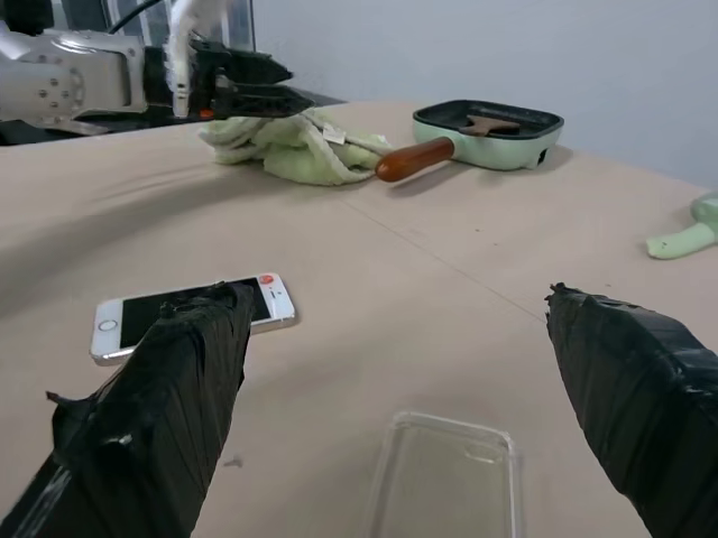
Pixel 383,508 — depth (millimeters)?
Looks like 175 millimeters.

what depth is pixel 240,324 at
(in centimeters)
I'd estimate 9.2 centimeters.

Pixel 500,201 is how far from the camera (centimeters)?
Looks like 44.2 centimeters.

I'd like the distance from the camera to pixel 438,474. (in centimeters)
It's 18.7 centimeters away.

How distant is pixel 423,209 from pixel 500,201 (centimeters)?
Somewhere around 8.5 centimeters.

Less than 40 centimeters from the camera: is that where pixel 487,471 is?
Yes.

